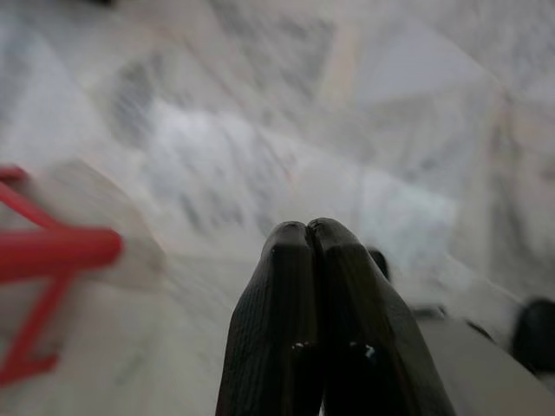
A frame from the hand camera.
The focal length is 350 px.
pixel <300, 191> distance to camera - 27.2 inches
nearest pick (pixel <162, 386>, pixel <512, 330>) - pixel <512, 330>
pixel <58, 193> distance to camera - 32.2 inches
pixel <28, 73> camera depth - 33.8 inches
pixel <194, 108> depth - 29.3 inches
